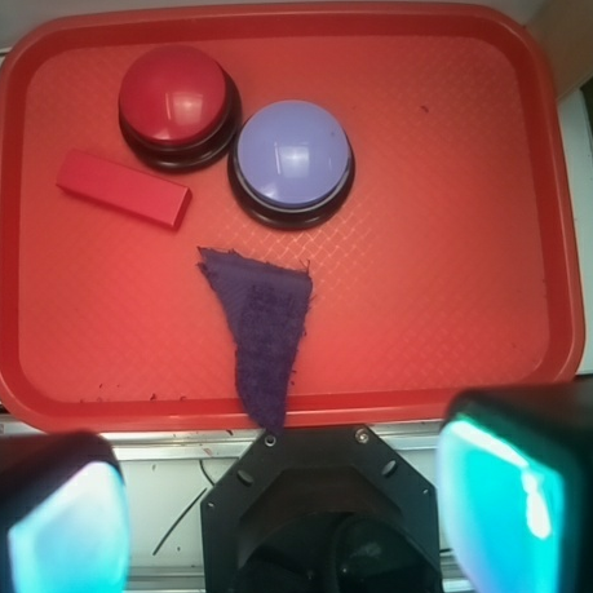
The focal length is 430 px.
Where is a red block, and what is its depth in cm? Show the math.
Pixel: (122, 190)
Endpoints: (61, 167), (185, 210)
Apparent span = √((185 - 61)² + (210 - 167)²) = 131 px
True span ≈ 9.3 cm
Depth = focal length × true span / apparent span = 430 × 9.3 / 131 = 30.5 cm
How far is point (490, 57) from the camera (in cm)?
31.7
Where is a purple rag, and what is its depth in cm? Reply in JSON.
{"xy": [260, 326], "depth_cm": 27.9}
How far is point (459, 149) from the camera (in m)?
0.31
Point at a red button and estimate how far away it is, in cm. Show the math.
Pixel: (177, 98)
Endpoints: (119, 100), (234, 100)
Apparent span = 234 - 119 = 115 px
True span ≈ 7.7 cm
Depth = focal length × true span / apparent span = 430 × 7.7 / 115 = 28.8 cm
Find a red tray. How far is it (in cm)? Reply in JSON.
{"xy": [536, 185], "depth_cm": 30.8}
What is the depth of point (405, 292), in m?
0.30
